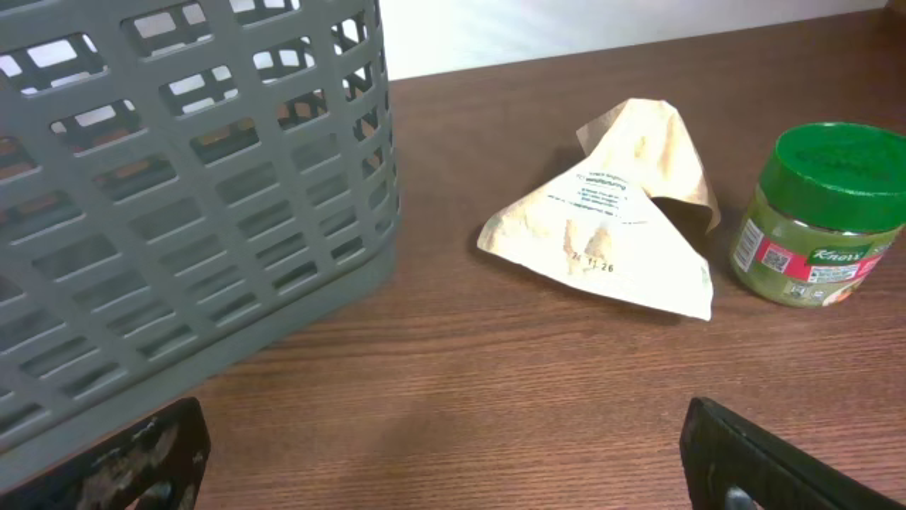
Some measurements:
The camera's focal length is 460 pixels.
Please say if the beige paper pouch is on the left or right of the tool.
right

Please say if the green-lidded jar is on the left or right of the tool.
right

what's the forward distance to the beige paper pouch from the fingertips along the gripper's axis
17.6 centimeters

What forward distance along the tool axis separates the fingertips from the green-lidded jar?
14.1 centimeters

